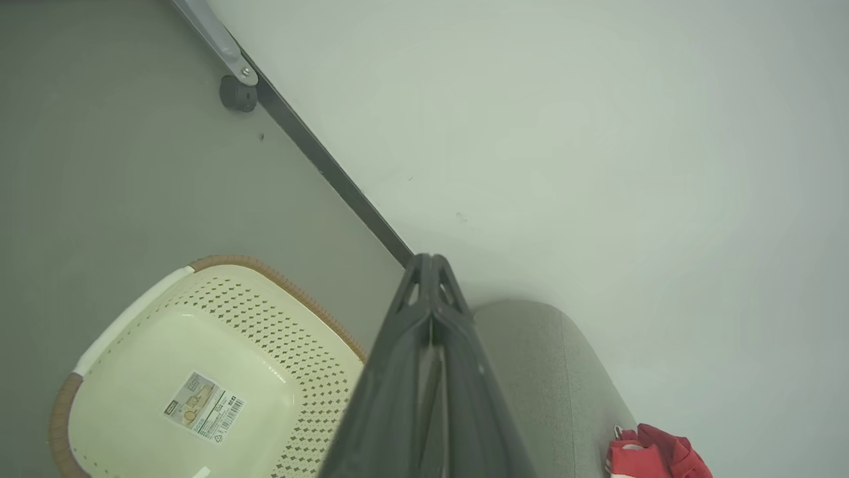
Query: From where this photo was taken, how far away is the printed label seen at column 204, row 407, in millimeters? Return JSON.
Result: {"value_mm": 407}
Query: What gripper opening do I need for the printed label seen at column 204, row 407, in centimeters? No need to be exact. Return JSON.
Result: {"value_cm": 8}
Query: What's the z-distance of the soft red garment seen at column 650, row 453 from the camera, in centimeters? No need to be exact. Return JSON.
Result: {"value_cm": 53}
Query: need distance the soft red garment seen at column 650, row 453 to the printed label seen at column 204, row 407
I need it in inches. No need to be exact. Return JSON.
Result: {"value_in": 27}
